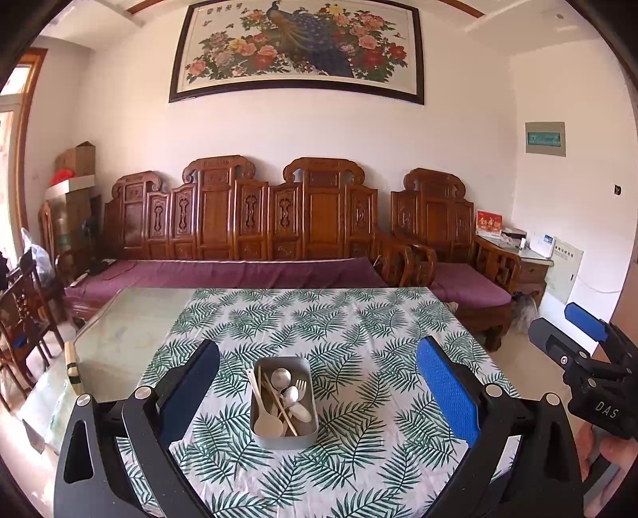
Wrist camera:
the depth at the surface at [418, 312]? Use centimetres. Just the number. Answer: 82.1
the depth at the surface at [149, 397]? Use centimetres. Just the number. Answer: 6.2
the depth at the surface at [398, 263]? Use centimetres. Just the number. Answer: 116.3
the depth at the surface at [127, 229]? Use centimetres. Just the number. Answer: 142.9
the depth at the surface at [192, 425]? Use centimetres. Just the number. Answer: 37.6
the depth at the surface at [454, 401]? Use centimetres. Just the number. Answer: 7.3
